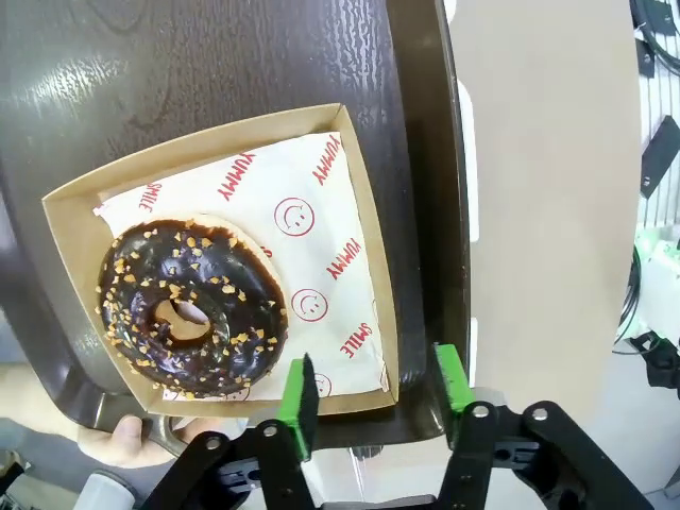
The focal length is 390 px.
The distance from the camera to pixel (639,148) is 38 centimeters.
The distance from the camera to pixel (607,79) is 35 centimeters.
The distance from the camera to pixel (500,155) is 39 centimeters.
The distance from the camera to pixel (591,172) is 40 centimeters.
